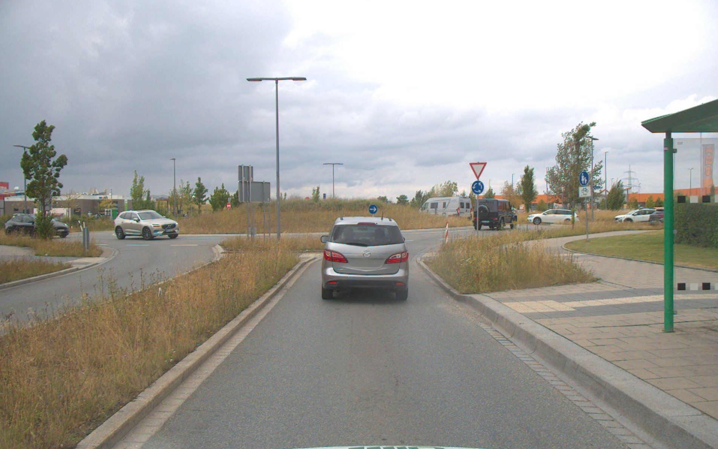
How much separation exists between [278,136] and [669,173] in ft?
68.2

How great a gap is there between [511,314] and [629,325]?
1.69 m

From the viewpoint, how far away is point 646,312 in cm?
841

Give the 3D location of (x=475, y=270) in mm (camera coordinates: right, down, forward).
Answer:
(2703, 1029, 14090)

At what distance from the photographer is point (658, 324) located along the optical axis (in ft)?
24.9

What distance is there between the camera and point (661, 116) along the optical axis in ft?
24.1

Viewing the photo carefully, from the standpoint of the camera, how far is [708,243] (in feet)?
68.0

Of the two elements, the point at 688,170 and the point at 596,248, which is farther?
the point at 596,248

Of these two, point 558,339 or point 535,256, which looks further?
point 535,256

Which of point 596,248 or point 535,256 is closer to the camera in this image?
point 535,256

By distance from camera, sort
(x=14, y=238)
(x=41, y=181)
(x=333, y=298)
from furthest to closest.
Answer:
(x=14, y=238)
(x=41, y=181)
(x=333, y=298)

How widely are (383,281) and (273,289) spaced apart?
2.68m

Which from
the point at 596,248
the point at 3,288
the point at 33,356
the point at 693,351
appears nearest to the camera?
the point at 33,356

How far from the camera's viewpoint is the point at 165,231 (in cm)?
3551

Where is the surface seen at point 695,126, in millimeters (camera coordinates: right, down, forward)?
(3890, -1083, 6982)

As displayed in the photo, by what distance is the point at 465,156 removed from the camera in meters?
26.9

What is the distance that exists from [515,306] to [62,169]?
93.5 ft

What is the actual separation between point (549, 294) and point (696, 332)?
158 inches

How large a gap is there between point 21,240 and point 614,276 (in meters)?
28.3

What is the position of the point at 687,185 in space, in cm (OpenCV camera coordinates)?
(391, -45, 719)

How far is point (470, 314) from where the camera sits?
405 inches

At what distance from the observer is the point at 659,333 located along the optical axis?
7065 mm

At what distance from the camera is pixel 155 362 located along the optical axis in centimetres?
586
